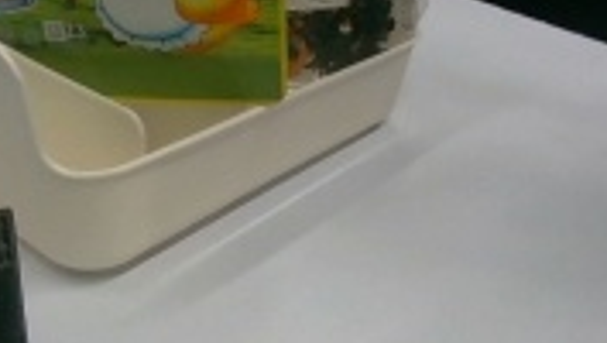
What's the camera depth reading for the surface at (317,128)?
34.2 cm
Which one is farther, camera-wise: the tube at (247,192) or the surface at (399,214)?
no tube in view
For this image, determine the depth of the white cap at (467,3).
no white cap in view
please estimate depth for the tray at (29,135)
23.4 cm
